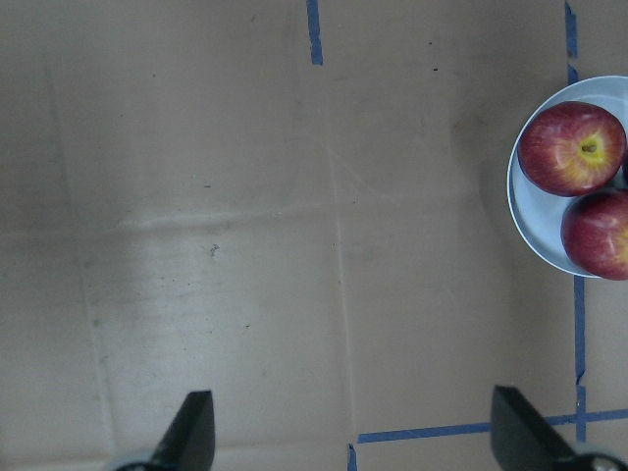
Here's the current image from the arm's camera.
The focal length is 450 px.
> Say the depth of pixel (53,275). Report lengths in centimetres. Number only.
43.7
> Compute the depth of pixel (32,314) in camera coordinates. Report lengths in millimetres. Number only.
441
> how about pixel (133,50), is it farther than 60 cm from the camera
No.
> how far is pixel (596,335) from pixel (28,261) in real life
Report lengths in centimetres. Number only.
55.9
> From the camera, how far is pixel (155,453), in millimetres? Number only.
112
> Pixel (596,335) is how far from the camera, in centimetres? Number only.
44.7
